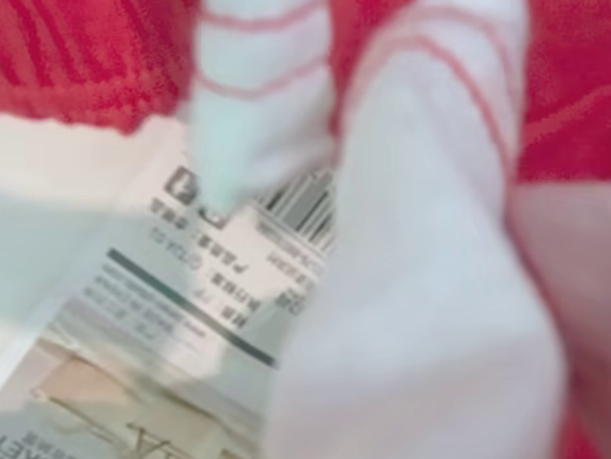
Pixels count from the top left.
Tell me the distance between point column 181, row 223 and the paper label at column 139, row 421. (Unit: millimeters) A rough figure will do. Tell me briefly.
Approximately 39 mm.
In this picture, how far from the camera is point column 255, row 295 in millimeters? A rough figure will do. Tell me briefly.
Close to 146 mm.
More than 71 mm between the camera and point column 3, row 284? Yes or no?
yes
